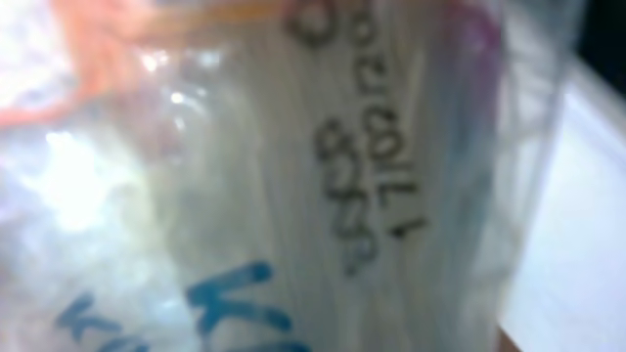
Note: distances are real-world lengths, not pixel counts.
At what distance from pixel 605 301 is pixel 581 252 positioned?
3.21 inches

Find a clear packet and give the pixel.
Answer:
(292,176)

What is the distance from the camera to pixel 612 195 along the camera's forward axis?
395 mm

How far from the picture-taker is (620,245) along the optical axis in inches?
16.00

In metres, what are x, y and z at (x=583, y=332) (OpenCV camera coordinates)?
(0.431, 0.250, 0.497)

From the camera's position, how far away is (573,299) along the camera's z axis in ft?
1.58

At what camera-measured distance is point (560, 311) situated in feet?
1.66

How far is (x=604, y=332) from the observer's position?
473mm

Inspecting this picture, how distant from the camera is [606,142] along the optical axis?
1.290ft

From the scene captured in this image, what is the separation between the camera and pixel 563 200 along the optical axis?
1.414 feet

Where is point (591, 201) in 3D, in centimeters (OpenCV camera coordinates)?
(36.7, 3.6, 41.0)

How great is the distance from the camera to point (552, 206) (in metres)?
0.44
